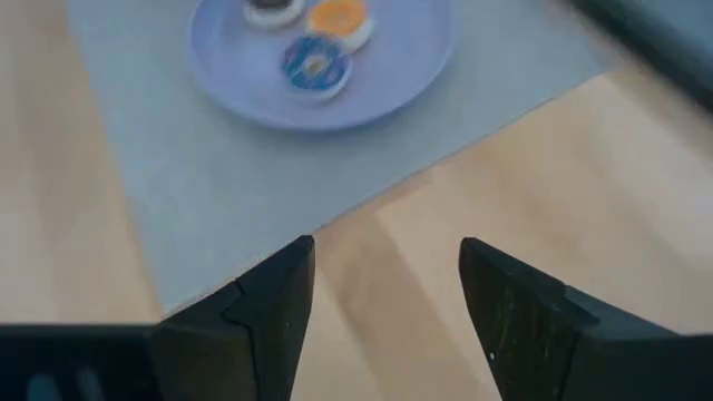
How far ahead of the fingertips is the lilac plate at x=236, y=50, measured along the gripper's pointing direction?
21.3 cm.
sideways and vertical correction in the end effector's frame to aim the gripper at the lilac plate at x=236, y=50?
Left: 10.5 cm and up: 6.7 cm.
